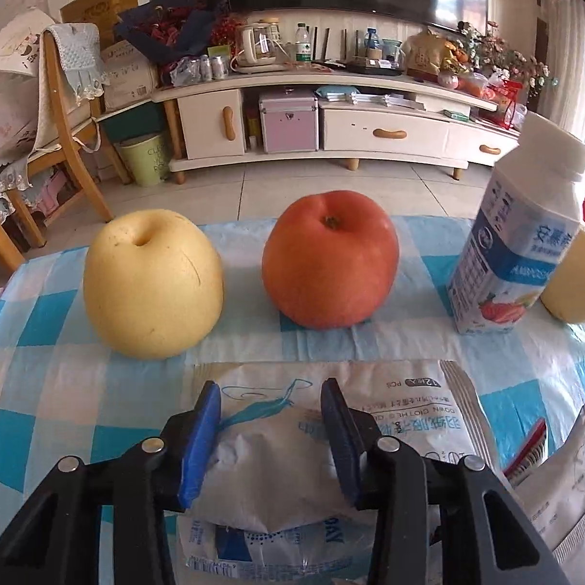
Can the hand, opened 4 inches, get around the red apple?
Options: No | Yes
Yes

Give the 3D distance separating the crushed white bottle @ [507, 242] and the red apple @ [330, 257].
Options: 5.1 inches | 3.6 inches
3.6 inches

